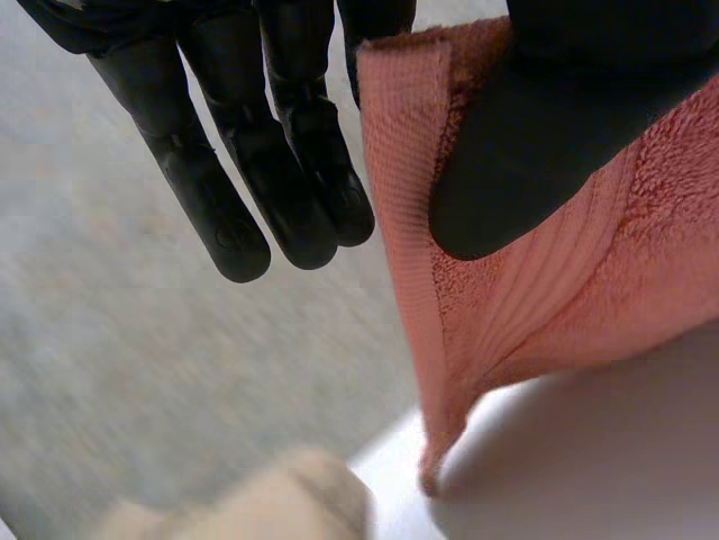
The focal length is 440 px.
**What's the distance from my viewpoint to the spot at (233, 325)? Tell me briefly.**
Roughly 56.6 cm.

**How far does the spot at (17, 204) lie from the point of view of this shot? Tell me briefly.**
About 52.9 cm.

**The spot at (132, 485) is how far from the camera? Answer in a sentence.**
I'd estimate 52.5 cm.

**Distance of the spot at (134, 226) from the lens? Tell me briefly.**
Depth: 55.3 cm.

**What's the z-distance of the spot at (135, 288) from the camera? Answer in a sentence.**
It's 54.6 cm away.

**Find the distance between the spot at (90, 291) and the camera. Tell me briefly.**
Roughly 53.6 cm from the viewpoint.

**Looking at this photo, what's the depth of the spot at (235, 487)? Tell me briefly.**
Looks like 54.7 cm.

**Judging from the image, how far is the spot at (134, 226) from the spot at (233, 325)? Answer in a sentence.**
The distance is about 17.6 cm.

